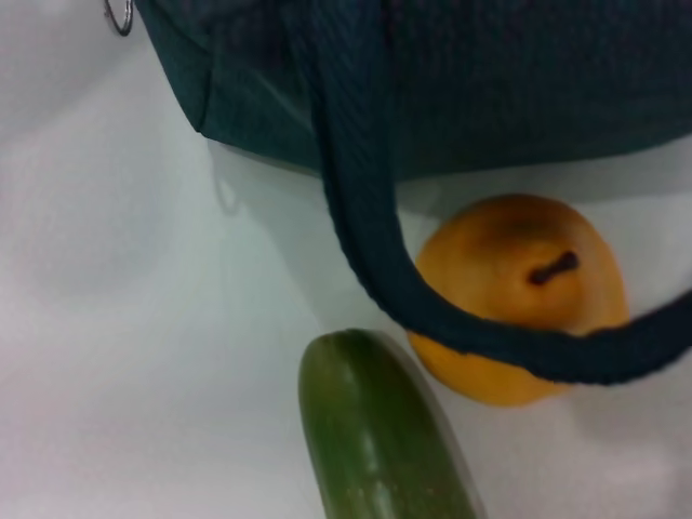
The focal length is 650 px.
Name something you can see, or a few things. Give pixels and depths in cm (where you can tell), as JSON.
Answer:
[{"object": "pear", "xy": [519, 293], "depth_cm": 19.1}, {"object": "handle", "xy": [368, 216]}]

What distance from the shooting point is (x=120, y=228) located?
0.861 ft

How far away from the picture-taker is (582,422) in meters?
0.228

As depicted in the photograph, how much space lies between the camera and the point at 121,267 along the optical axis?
0.846 feet

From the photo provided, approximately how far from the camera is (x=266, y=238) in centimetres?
26.0

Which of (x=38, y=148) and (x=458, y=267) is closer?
(x=458, y=267)

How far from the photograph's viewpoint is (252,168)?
0.266 meters

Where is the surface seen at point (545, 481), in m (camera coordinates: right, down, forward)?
(0.065, 0.075, 0.223)

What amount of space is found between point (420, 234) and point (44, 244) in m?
0.148

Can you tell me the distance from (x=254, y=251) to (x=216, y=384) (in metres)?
0.053

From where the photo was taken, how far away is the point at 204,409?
0.794ft

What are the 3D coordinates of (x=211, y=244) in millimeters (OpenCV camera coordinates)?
(-56, -6, 260)

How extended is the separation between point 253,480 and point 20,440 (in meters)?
0.087

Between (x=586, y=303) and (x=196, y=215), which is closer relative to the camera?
(x=586, y=303)

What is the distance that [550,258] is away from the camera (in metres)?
0.194

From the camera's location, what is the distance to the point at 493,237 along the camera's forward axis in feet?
0.663

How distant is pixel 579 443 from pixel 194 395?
0.453 ft

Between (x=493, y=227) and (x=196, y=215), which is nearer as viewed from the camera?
(x=493, y=227)
